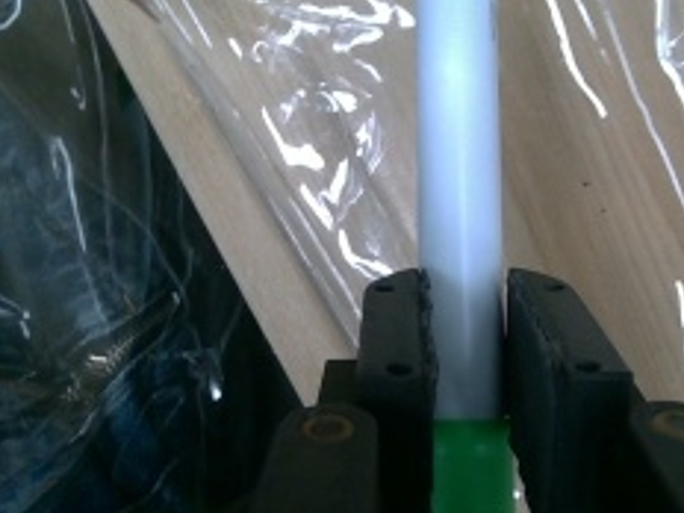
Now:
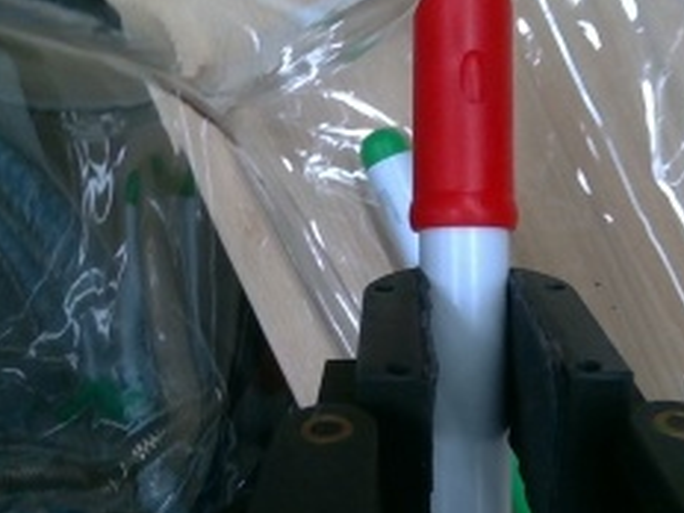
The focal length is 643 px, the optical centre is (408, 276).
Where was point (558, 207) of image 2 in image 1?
[544, 94]
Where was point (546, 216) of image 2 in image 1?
[530, 104]
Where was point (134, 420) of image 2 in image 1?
[86, 328]
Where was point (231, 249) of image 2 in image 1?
[170, 144]
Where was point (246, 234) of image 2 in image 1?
[185, 126]
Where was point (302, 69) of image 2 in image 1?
out of view
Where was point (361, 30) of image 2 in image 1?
out of view
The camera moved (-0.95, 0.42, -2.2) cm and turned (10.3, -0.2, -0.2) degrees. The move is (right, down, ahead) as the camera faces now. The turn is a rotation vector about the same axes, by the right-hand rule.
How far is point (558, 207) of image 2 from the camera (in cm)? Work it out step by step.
In image 1: (544, 94)
Lens distortion: small
Corrected for the turn = (544, 94) rotated by (-10.3, 0.2, 0.2) degrees = (542, 214)
Disparity in x = 542 − 558 = -16 px
Pixels from centre = 542 − 408 = 134 px
Depth = (focal length × move right − pixels from centre × move ahead) / disparity = (643 × (-0.95) − 134 × (-2.2)) / (-16) = (-610.85 − (-294.8)) / (-16) = -316.05 / (-16) = 19.8 cm
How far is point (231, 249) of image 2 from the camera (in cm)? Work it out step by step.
In image 1: (170, 144)
Lens distortion: small
Corrected for the turn = (170, 144) rotated by (-10.3, 0.2, 0.2) degrees = (178, 261)
Disparity in x = 178 − 231 = -53 px
Pixels from centre = 178 − 408 = -230 px
Depth = (focal length × move right − pixels from centre × move ahead) / disparity = (643 × (-0.95) − (-230) × (-2.2)) / (-53) = (-610.85 − 506) / (-53) = -1116.85 / (-53) = 21.1 cm
